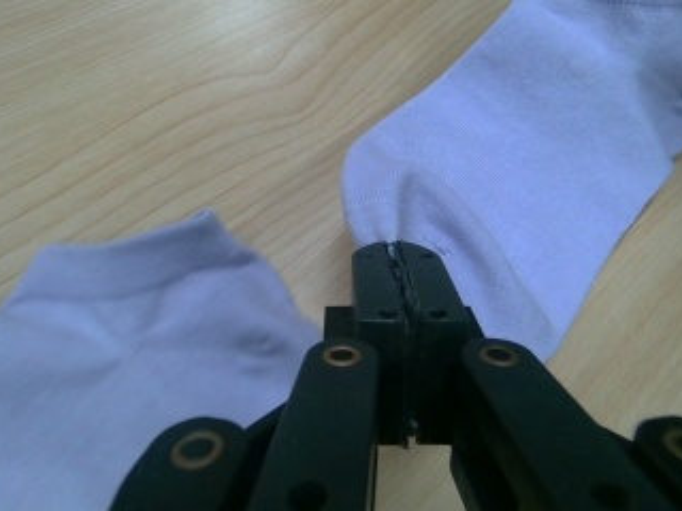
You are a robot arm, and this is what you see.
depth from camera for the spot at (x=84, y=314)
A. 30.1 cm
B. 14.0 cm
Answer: B.
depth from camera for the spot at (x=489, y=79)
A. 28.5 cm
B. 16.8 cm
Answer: B.
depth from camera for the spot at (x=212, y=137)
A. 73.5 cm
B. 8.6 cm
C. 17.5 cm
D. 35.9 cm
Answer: C.
